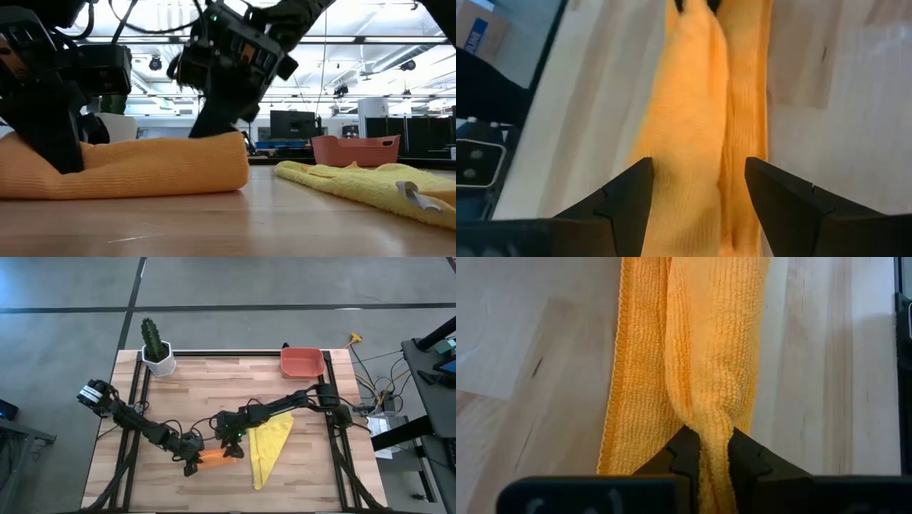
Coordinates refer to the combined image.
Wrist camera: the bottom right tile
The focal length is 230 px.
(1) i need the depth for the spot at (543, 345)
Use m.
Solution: 0.097 meters
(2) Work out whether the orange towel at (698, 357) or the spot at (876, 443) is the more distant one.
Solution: the spot at (876, 443)
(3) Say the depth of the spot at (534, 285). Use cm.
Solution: 9.9 centimeters
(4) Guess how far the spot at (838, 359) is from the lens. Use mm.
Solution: 176 millimeters
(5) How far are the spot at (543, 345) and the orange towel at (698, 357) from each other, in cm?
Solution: 6.6 centimeters
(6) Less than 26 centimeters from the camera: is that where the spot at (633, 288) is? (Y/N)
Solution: Y
